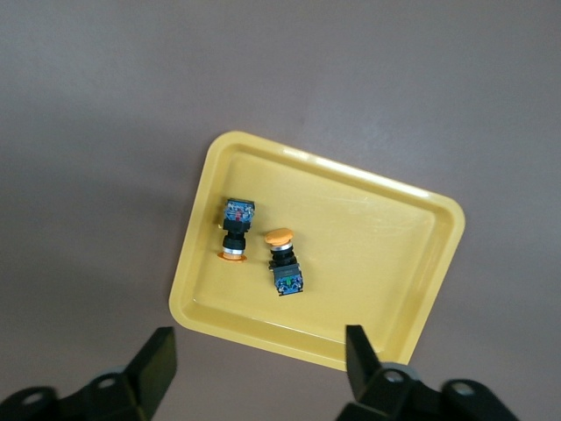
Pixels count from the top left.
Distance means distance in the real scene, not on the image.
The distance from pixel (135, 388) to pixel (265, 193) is 13.4 in.
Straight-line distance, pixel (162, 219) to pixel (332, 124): 10.0 in.
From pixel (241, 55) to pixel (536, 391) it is 24.7 in.
